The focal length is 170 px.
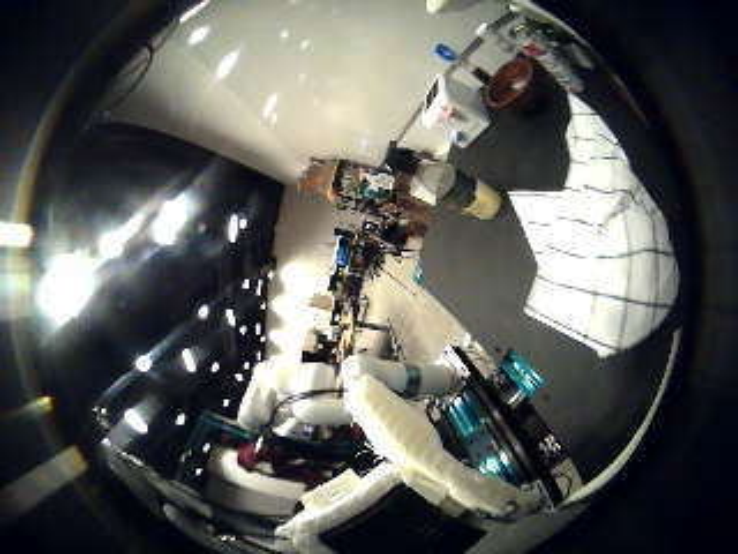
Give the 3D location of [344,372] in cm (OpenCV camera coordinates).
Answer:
(-5.6, 23.8, 38.4)

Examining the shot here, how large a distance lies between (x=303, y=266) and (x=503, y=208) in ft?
18.499

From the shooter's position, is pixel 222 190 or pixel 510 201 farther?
pixel 222 190

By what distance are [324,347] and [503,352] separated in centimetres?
238.9

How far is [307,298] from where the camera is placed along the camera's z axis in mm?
5559

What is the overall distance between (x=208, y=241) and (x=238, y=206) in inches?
43.90

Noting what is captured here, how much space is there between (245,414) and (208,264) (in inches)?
156.12

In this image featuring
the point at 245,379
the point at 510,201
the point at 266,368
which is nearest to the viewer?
the point at 510,201

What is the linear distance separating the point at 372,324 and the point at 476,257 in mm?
2420

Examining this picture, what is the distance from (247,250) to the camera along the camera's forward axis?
413.6 cm

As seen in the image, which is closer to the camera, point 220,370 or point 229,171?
point 229,171

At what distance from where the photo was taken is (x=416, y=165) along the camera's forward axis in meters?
0.325

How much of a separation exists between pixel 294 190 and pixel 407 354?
18.024ft

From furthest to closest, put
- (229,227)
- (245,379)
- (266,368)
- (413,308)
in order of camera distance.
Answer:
1. (245,379)
2. (229,227)
3. (413,308)
4. (266,368)

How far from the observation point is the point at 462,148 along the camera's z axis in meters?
0.519

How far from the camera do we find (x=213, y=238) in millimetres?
2782

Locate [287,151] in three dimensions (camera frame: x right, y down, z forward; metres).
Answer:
(-1.096, -1.651, 1.934)

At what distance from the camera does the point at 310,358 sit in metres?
1.993

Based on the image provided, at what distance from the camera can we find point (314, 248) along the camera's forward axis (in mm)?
5327

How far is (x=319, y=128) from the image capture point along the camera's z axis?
48.67 inches

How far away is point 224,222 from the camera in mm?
3005

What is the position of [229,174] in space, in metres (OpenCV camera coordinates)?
(-2.839, -2.026, 2.663)
